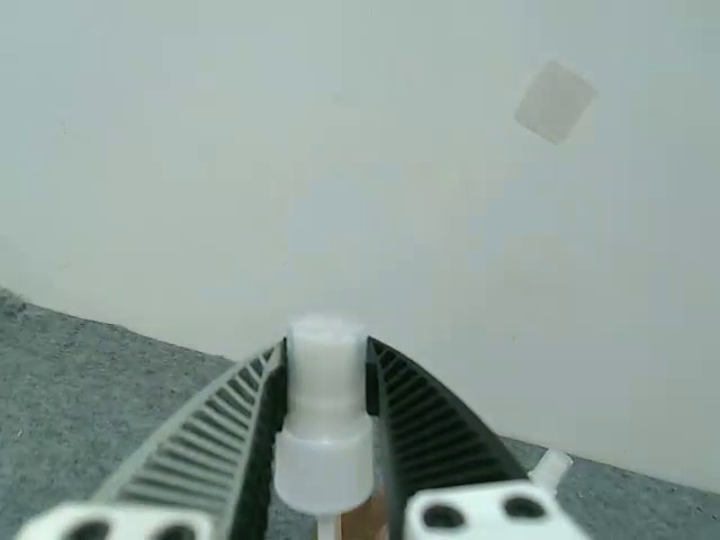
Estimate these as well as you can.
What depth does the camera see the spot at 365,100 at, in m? About 0.445 metres from the camera.
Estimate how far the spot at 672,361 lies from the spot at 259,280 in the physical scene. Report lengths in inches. Just about 18.5 inches.
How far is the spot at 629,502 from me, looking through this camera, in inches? Depth: 21.3 inches.
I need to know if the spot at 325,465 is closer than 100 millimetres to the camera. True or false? false
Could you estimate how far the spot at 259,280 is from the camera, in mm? Approximately 530 millimetres.
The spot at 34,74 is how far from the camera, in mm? Maybe 440 millimetres.
